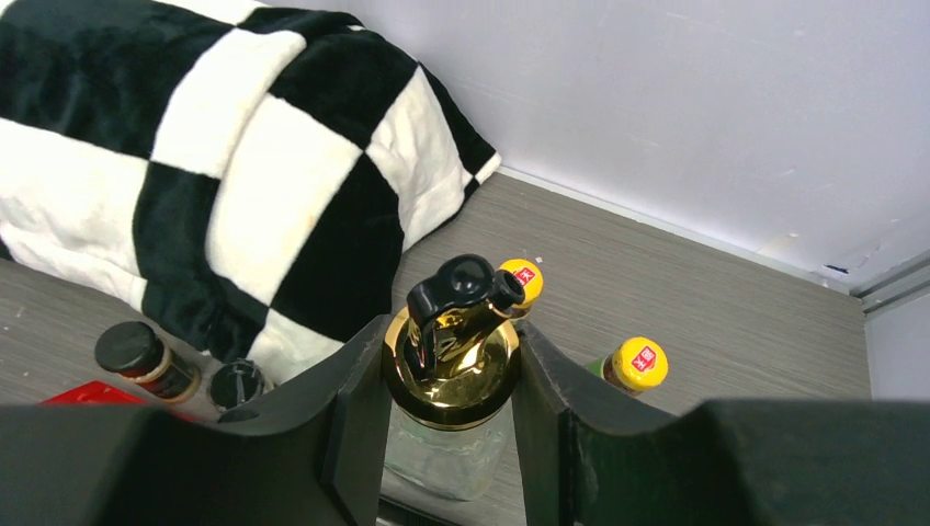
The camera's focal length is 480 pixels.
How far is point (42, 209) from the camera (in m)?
0.378
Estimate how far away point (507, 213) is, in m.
0.581
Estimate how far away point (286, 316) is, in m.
0.371
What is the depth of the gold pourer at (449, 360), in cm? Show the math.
Real size: about 4.4 cm
Opposite edges: (417, 421), (498, 270)
Size in the image = sqrt((498 - 417)^2 + (421 - 270)^2) = 171 px
Distance = focal length * real size / size in the image = 480 * 4.4 / 171 = 12.4 cm
